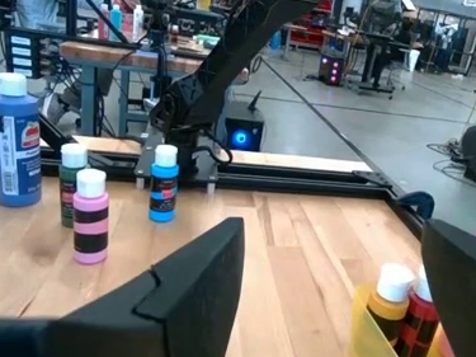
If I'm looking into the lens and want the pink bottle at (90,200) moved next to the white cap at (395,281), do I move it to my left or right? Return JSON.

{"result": "left"}

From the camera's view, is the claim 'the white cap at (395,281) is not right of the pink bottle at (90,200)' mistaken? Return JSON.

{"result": "yes"}

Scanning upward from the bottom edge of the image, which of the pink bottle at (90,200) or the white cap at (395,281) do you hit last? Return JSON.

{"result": "the pink bottle"}

